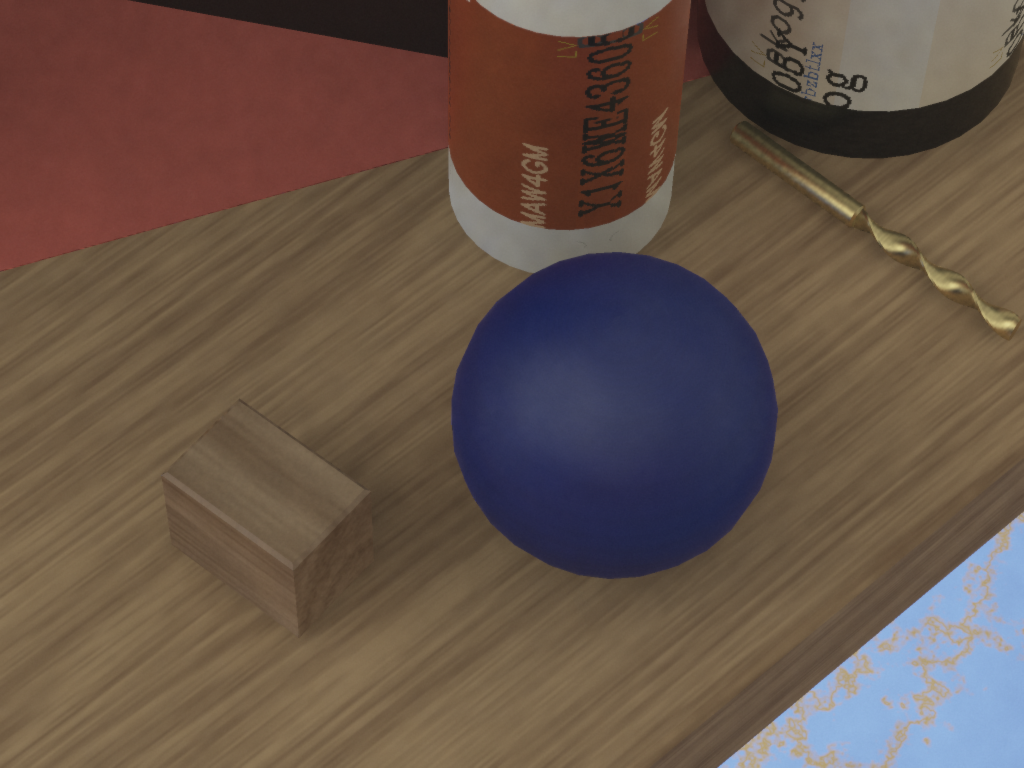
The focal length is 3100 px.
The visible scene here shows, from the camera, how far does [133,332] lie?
58.2 cm

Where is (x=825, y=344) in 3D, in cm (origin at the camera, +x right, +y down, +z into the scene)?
(5.9, -0.7, 58.3)

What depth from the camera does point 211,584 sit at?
0.552 metres

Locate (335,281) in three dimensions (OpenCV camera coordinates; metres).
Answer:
(-0.034, -0.019, 0.589)

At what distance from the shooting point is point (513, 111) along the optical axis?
552 millimetres

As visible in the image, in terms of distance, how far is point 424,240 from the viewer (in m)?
0.595

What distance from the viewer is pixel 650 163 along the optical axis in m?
0.572

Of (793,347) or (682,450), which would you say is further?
(793,347)

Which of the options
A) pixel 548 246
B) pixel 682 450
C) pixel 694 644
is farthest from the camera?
pixel 548 246

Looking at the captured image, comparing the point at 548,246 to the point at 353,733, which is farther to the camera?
the point at 548,246

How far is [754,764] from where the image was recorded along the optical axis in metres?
1.532

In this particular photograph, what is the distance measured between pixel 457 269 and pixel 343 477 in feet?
0.230

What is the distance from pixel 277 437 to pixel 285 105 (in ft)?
0.317

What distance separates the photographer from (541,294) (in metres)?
0.525

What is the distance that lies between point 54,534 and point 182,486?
0.117ft

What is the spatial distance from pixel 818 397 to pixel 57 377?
0.464 ft

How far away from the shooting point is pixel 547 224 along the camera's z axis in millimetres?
576

